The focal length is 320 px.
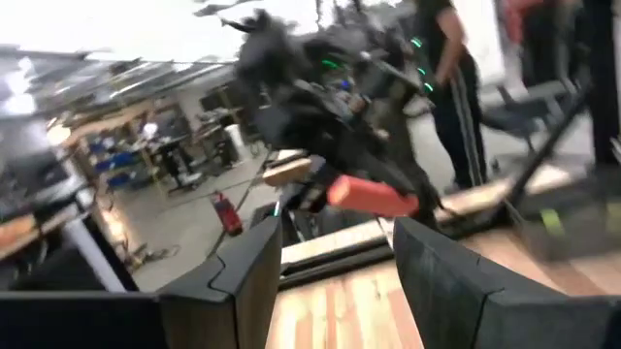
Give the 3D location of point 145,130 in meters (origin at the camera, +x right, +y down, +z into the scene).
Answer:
(-2.535, -0.708, 4.717)

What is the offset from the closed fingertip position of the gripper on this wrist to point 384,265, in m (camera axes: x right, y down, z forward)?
(0.139, 0.164, 0.544)

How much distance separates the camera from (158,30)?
413.2 centimetres

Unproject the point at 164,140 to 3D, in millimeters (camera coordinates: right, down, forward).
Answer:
(-2267, -568, 4778)

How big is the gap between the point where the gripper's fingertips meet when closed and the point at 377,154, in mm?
200

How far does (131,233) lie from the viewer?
4.092 m

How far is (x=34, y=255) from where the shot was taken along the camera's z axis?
272.9 centimetres

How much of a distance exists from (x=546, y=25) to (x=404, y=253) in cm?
243.5

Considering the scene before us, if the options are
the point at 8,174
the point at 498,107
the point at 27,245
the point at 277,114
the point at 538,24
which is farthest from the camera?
the point at 8,174

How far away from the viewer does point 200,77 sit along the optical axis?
4.672 m

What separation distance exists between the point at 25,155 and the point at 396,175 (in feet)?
14.423

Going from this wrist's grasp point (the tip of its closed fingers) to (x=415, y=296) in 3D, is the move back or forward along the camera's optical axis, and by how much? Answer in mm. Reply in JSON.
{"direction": "back", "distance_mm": 22}

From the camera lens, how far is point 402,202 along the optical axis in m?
0.304

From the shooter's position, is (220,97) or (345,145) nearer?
(345,145)

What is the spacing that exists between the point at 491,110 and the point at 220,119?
3818 millimetres

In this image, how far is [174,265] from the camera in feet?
9.777

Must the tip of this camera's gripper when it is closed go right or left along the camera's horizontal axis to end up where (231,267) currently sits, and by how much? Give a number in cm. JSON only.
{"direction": "left", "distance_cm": 2.8}

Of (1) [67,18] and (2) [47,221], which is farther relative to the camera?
(1) [67,18]

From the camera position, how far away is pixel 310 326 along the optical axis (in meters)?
0.571

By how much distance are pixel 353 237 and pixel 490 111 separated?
2005 millimetres

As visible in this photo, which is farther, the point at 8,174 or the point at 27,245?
the point at 8,174

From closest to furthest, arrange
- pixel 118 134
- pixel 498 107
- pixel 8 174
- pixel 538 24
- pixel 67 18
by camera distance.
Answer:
pixel 538 24
pixel 498 107
pixel 8 174
pixel 67 18
pixel 118 134

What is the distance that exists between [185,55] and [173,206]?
219.7 centimetres

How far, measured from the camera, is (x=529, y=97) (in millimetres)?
2138

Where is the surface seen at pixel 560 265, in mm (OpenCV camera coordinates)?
(401, 142, 503)

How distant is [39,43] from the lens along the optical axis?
3650 millimetres

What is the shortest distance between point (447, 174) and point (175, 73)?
4.044 m
